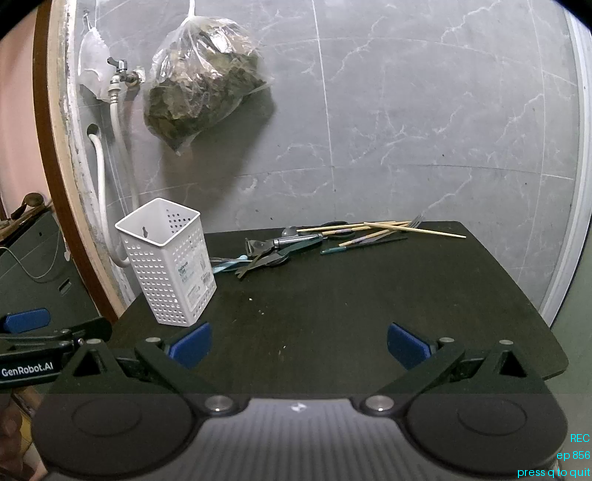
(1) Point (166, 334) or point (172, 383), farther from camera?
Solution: Point (166, 334)
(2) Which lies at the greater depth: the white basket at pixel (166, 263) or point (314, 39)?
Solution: Point (314, 39)
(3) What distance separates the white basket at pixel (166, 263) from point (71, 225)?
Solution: 54cm
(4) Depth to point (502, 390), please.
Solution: 5cm
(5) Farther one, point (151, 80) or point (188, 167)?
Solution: Point (188, 167)
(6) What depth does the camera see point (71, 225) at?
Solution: 56cm
